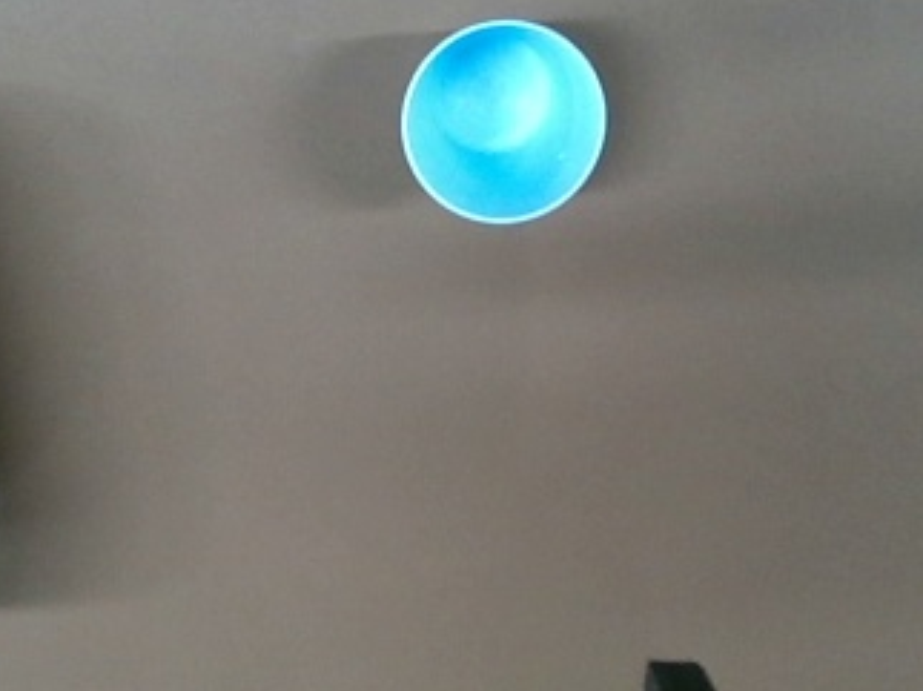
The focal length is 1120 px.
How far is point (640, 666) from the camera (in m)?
0.59
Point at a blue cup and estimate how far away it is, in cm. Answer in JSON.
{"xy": [503, 104], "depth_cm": 48.3}
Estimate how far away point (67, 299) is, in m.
0.53
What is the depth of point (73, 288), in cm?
53.2
